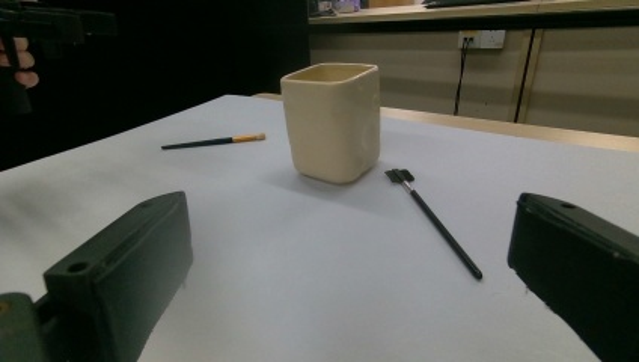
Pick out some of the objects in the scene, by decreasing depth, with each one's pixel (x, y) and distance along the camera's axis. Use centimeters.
1. white power outlet: [476, 38]; 129.7 cm
2. black paintbrush: [234, 139]; 49.1 cm
3. beige ceramic cup: [332, 110]; 30.5 cm

